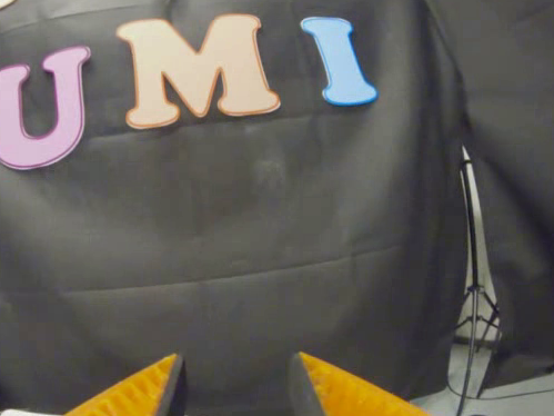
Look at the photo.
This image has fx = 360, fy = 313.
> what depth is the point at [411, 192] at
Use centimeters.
Somewhere near 83.7 cm.
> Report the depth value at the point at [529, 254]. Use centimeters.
I'd say 77.4 cm.
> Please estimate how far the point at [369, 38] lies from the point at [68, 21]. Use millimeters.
That's roughly 810 mm.
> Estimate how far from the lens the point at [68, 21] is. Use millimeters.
The point at [68, 21] sits about 660 mm away.
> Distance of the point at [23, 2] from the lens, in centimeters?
Around 62.4 cm.
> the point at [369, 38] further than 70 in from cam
no
